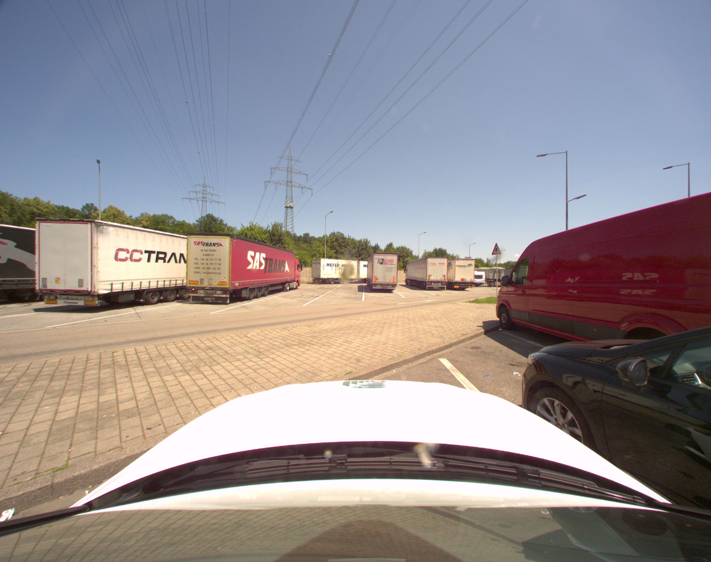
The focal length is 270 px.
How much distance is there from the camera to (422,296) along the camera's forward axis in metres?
23.2

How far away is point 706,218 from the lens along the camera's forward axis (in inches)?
122

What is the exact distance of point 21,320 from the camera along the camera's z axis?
33.0 ft

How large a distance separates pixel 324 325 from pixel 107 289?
36.2ft

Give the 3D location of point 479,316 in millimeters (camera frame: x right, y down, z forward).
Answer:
(4476, 1362, 9985)

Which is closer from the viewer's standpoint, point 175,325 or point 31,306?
point 175,325

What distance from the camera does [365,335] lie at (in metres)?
6.64

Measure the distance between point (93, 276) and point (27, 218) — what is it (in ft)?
337

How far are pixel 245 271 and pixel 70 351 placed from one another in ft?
38.2

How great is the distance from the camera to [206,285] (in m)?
15.1

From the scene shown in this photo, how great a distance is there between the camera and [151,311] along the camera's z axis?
12.7 meters

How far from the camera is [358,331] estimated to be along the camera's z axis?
23.1ft

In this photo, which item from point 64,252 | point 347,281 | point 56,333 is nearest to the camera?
point 56,333

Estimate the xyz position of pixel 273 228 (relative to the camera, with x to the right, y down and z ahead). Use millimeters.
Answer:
(-14690, -8428, 45025)

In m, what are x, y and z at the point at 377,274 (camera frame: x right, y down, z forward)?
(1.72, -0.50, 26.72)

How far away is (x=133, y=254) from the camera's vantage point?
13270 millimetres

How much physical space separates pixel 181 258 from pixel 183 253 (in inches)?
16.3

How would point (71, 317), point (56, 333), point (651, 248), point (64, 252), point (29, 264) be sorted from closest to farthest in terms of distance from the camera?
point (651, 248) → point (56, 333) → point (71, 317) → point (64, 252) → point (29, 264)

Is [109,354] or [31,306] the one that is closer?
[109,354]

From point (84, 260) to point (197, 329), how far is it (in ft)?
26.6

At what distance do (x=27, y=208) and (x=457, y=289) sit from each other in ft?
372

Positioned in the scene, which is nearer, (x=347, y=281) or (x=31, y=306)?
(x=31, y=306)

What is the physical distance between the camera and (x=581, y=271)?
496 cm
